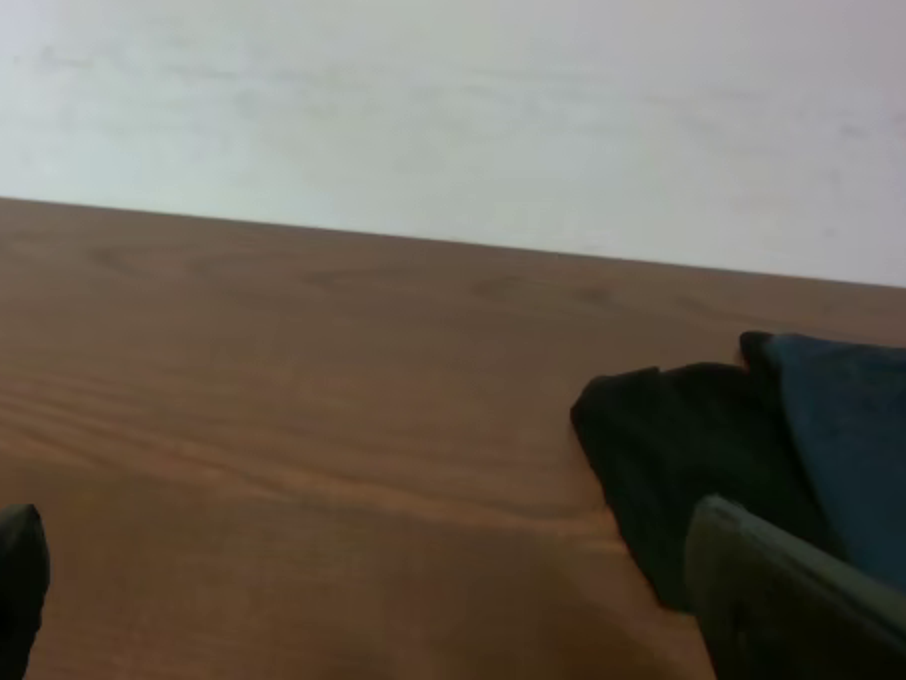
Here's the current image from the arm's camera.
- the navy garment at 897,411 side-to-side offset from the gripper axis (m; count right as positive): 0.296
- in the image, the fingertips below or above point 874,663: above
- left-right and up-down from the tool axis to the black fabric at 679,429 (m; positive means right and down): [0.171, 0.129]
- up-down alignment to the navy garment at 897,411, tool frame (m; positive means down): 0.124
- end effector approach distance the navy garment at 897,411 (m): 0.233
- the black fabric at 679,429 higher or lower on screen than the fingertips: higher
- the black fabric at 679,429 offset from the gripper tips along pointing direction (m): 0.223
